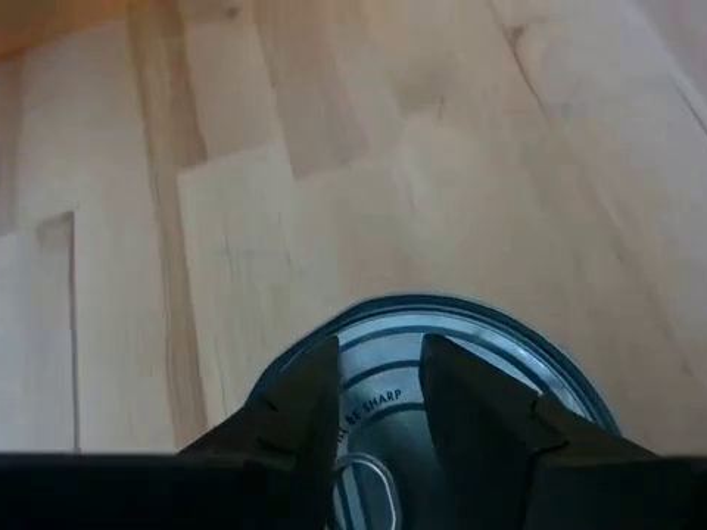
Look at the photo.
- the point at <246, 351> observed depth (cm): 13.8
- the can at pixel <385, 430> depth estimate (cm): 11.7
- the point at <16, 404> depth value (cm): 14.5
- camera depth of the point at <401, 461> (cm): 11.5
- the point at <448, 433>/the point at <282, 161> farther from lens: point at <282, 161>
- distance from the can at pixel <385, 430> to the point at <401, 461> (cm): 0.8
